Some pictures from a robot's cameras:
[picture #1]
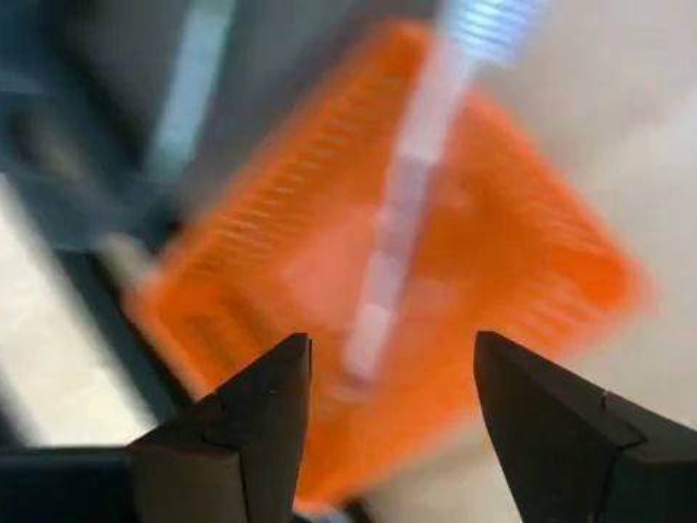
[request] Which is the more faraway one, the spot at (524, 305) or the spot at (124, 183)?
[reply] the spot at (124, 183)
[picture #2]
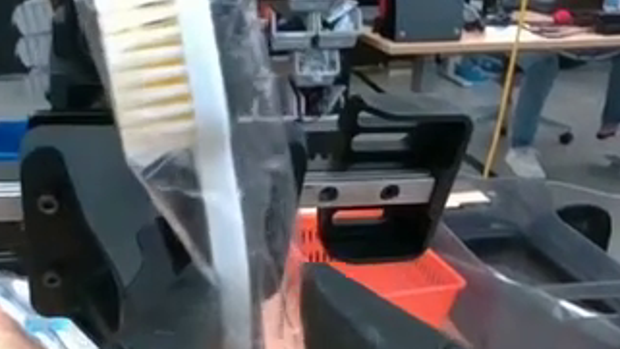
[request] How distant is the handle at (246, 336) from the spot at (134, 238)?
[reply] 48 millimeters
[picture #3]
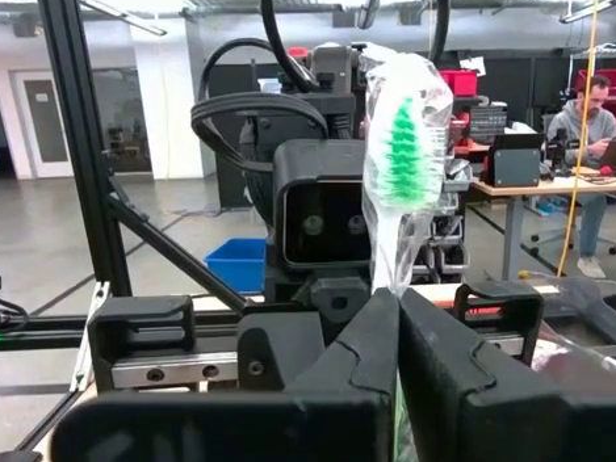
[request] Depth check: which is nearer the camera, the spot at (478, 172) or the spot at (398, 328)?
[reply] the spot at (398, 328)
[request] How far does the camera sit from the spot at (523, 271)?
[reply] 2892 millimeters
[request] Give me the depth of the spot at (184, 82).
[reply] 5213 millimeters
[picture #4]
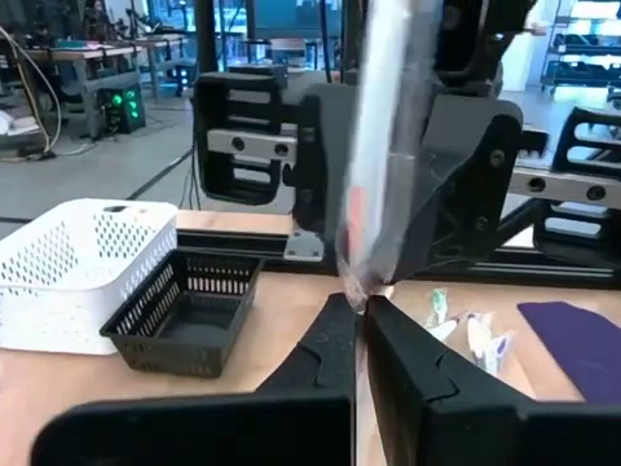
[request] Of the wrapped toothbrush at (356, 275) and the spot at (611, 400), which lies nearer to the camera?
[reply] the wrapped toothbrush at (356, 275)
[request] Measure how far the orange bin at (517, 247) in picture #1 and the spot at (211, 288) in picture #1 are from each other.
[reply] 134 millimeters
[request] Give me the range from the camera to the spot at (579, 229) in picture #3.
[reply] 2815 millimeters
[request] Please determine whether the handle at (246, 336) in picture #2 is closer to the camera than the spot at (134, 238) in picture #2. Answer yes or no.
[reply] yes
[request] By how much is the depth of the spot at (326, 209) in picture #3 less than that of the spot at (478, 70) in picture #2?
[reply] 3709 millimeters
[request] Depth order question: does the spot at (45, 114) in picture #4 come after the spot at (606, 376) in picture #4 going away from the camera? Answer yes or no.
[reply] yes
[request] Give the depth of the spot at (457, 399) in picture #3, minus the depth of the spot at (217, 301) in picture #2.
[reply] -34 millimeters
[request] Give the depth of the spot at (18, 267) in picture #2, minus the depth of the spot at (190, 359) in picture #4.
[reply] 215 millimeters
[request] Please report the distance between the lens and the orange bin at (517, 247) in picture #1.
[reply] 185 millimeters
